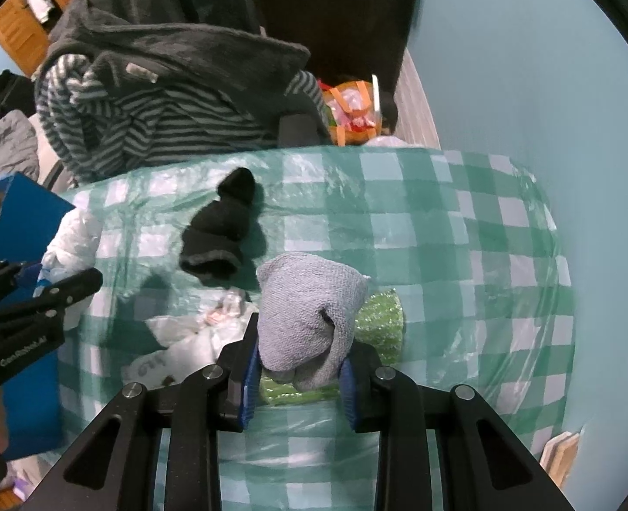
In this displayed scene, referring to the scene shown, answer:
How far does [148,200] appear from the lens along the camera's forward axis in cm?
22.6

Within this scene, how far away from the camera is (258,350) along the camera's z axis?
92mm

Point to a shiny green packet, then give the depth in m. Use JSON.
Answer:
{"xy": [382, 326], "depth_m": 0.179}

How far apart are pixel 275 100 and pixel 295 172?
0.181m

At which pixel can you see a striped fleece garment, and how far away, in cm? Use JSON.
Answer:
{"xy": [158, 117], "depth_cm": 36.3}

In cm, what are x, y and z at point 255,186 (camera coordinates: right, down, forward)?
(-5.0, -6.0, 22.5)

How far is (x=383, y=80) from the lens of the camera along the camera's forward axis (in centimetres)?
84.1

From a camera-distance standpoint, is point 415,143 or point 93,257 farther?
point 415,143

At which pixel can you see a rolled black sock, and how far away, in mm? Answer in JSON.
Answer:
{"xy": [223, 230], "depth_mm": 180}

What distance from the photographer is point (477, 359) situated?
17.8cm

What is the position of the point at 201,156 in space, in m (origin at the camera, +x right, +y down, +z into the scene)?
(-0.199, -0.177, 0.427)

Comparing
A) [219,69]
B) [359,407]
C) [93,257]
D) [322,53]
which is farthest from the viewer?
[322,53]

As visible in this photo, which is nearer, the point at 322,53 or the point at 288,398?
the point at 288,398

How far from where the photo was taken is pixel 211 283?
20.4 centimetres

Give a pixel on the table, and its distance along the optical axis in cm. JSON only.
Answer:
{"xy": [441, 243], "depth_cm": 20.6}

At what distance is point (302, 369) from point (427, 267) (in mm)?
145

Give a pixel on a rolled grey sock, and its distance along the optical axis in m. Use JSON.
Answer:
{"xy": [310, 318], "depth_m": 0.086}

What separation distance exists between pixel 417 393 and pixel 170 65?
16.87 inches

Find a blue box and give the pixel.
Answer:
(27, 209)

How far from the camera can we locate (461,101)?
429mm

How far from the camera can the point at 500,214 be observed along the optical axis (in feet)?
0.690

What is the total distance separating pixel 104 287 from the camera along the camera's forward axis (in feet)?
0.672

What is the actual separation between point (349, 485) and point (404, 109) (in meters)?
0.982
